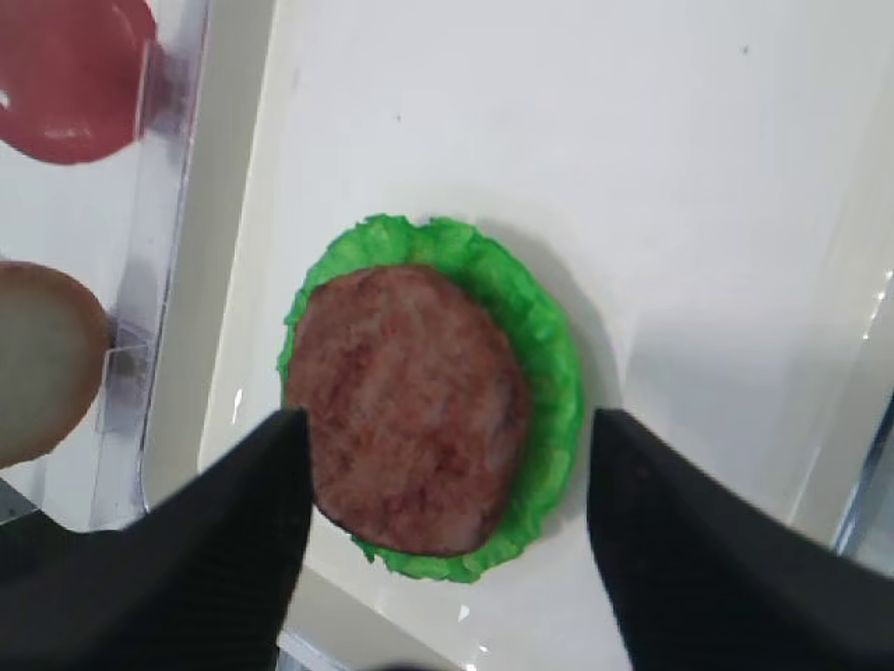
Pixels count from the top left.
**Advance the TCP 0.1 metres along its approach direction: would it remain short of the patty at pixel x=405, y=373?**
nope

**quick check: the patty at pixel x=405, y=373 left or right of the tool tip
Reply in plain English.**
Left, judging by the image.

